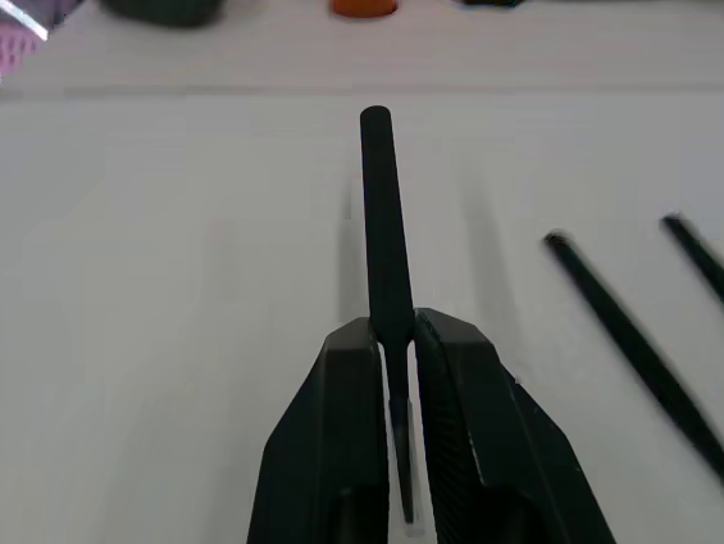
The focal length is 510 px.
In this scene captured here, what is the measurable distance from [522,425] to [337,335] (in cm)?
3.4

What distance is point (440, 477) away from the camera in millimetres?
75

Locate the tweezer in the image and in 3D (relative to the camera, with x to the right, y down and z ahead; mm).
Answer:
(381,243), at (4, -6, 107)

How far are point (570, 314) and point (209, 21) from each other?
313mm

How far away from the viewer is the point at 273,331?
0.521 feet

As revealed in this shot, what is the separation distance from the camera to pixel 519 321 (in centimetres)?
16.0

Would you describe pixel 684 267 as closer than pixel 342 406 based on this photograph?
No

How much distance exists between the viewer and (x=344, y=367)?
7.3 centimetres

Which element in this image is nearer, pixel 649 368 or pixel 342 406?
pixel 342 406

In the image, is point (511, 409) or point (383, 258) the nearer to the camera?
point (511, 409)

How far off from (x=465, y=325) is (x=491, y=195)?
12.6 centimetres

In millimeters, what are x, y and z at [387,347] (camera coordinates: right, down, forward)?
(5, 14, 93)

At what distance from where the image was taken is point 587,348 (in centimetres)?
15.2

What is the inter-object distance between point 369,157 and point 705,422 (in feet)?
0.369

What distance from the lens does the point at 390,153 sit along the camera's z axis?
123mm

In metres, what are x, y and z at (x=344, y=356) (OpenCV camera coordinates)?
(-0.003, 0.013, 0.076)

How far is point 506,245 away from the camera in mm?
182

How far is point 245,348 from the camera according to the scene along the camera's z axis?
155 millimetres
